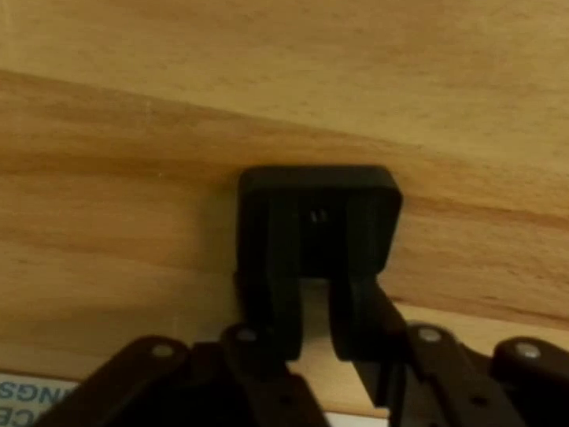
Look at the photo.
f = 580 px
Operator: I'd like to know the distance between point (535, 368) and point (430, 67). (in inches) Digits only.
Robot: 2.7
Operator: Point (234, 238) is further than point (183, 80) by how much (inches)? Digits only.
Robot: 1.0
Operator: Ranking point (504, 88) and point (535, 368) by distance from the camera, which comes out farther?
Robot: point (504, 88)
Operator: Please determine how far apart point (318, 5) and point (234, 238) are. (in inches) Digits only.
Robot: 2.5
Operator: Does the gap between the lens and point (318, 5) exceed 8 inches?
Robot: no
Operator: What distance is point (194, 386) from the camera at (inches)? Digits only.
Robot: 4.5
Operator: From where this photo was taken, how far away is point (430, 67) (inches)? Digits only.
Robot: 5.5
